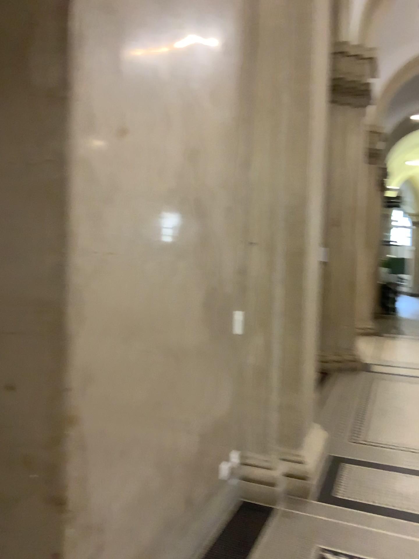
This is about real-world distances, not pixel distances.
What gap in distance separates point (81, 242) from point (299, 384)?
2.17m

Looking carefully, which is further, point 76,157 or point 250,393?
point 250,393

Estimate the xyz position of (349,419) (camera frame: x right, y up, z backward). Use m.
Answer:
(1.37, -1.39, -4.62)

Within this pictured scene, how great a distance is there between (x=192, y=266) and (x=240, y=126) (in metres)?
1.06

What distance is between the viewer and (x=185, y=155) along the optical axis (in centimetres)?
212

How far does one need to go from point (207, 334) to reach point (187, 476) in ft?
2.29

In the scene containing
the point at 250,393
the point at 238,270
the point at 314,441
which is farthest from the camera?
the point at 314,441

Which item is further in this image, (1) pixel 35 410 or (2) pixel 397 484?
(2) pixel 397 484

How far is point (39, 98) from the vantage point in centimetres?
143

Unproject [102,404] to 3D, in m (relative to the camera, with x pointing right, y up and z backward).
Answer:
(-0.37, -0.43, -1.60)

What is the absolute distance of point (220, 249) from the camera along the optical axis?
2.58 m

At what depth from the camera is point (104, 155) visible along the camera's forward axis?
1.56m

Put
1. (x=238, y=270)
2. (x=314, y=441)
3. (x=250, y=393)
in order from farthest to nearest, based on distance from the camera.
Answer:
(x=314, y=441) > (x=250, y=393) > (x=238, y=270)

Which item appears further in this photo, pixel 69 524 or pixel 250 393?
pixel 250 393

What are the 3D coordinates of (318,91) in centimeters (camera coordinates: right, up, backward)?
(73, 126, -318)

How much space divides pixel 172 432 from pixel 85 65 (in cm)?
152

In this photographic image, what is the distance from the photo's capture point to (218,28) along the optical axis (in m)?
2.42

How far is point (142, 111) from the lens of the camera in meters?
1.76

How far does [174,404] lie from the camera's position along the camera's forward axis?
6.95 ft

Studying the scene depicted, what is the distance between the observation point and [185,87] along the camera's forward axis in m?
2.10

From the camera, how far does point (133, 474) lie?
180 centimetres

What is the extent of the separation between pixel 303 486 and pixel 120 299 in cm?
214

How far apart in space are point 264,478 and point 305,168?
6.76ft
